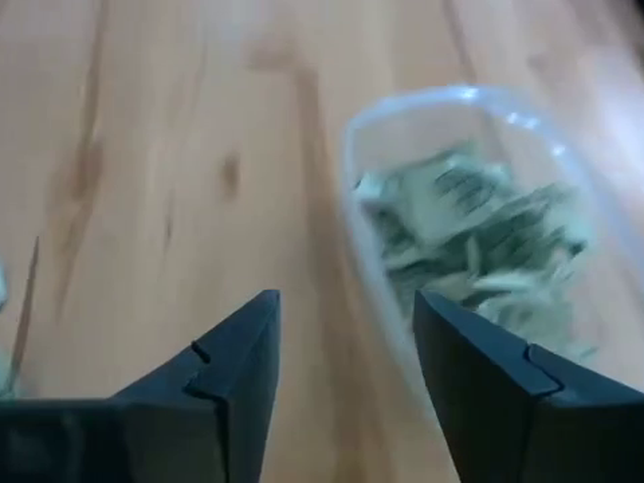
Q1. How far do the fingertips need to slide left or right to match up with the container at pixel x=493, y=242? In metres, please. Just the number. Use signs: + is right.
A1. 0.054

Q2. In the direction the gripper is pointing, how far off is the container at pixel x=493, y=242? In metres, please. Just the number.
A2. 0.052

